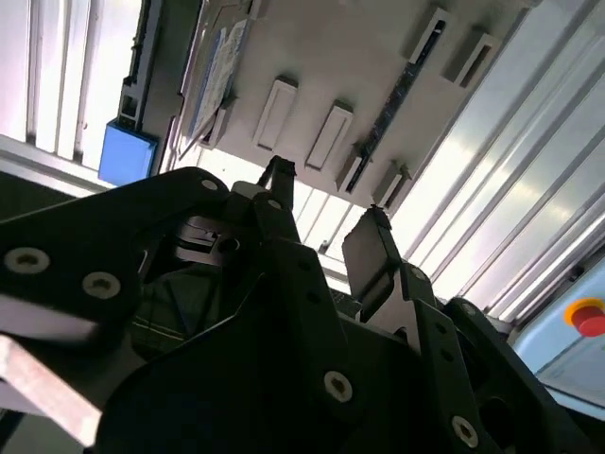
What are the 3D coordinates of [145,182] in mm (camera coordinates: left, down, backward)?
(39, -11, -93)

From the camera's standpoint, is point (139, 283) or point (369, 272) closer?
point (139, 283)

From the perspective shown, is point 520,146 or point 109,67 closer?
point 109,67

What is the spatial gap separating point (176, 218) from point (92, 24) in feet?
0.88

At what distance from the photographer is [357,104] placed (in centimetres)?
29.0

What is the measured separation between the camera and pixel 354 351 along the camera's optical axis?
82mm

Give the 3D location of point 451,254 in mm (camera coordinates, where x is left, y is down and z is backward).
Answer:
(-150, 30, -373)

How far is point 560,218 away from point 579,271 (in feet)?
0.21

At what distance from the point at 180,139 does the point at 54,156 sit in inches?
8.96

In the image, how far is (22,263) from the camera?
0.06 metres

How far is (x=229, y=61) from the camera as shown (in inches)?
8.98

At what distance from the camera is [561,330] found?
375mm

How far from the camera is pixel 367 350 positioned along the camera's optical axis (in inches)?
3.29

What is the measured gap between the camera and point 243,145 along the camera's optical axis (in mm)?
311

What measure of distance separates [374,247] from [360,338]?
0.176 ft

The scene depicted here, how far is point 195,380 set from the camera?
0.06 meters

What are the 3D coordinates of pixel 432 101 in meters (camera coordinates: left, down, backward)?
(-0.102, -0.095, -0.288)

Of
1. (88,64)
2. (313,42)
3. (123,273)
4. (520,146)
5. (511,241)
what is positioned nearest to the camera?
(123,273)

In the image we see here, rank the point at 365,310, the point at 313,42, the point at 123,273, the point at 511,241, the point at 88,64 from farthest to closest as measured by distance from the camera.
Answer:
the point at 511,241 → the point at 88,64 → the point at 313,42 → the point at 365,310 → the point at 123,273

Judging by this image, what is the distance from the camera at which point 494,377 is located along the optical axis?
9.6cm

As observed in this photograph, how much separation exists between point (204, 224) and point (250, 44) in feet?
0.69

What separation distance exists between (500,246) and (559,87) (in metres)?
0.15

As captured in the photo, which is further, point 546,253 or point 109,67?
point 546,253
